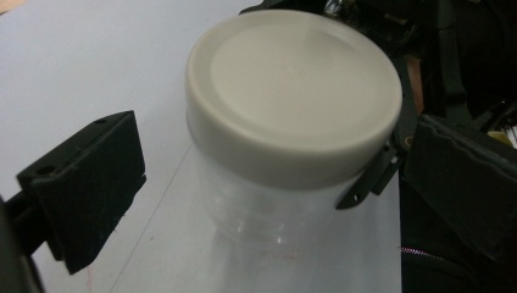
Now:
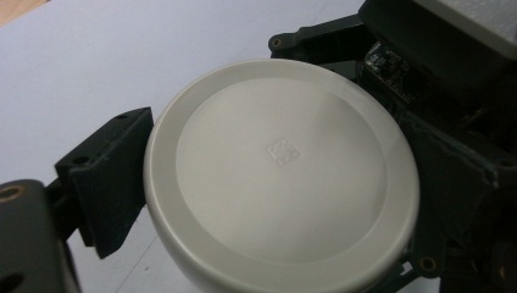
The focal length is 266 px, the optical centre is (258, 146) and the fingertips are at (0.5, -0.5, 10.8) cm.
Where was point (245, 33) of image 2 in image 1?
[203, 30]
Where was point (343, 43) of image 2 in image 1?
[299, 2]
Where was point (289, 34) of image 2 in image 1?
[255, 6]
